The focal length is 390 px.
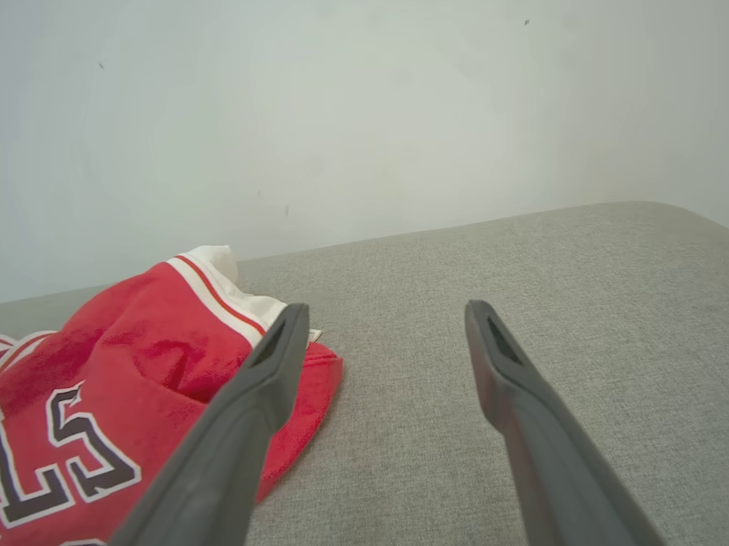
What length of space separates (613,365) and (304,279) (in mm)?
273

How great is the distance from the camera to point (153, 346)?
19.9 centimetres

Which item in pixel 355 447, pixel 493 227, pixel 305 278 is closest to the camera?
pixel 355 447

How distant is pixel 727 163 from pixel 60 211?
1053 millimetres

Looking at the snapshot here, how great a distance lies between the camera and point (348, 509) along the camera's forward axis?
0.565 feet

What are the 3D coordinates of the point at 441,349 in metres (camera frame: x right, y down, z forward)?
(0.051, 0.050, 0.247)

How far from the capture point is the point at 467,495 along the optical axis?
16.4cm

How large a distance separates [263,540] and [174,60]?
596 millimetres

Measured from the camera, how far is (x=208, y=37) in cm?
54.1

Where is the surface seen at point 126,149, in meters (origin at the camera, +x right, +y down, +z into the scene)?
(-0.347, -0.180, 0.607)

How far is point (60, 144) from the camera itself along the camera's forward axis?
609 mm

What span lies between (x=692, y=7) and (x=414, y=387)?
62.4cm

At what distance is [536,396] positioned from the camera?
7.3 centimetres

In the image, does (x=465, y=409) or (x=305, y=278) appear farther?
(x=305, y=278)

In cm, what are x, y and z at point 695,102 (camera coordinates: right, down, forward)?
(47.5, -24.9, 51.6)

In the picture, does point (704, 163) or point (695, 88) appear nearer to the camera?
point (695, 88)

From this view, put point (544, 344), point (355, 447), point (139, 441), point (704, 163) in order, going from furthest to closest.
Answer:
point (704, 163)
point (544, 344)
point (355, 447)
point (139, 441)

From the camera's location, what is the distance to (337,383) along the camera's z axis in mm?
226

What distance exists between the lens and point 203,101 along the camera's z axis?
1.882 ft

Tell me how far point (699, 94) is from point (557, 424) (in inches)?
27.09

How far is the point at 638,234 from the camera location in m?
0.34

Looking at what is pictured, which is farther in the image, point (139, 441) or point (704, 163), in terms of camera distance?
point (704, 163)

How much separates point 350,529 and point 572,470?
0.460 ft
